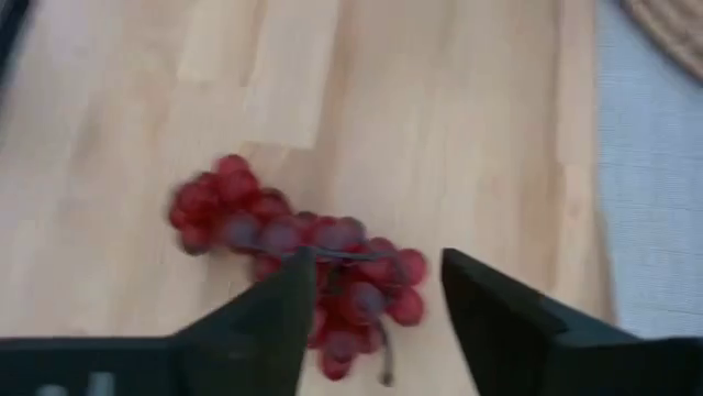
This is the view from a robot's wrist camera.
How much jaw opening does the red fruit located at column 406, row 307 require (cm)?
Probably around 1.5 cm.
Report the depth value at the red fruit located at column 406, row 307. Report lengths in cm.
15.1 cm, roughly.
